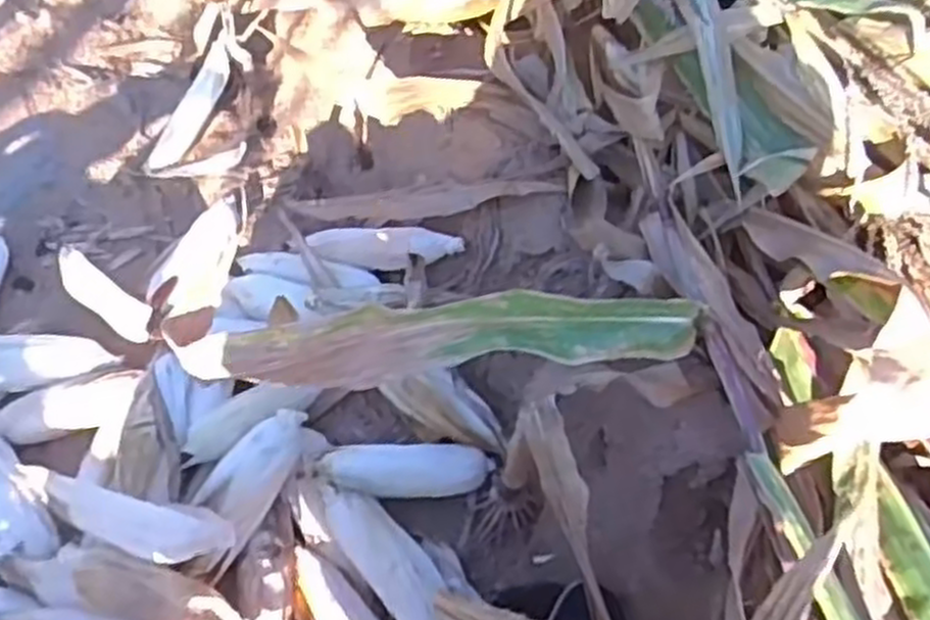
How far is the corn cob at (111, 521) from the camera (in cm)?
79.2
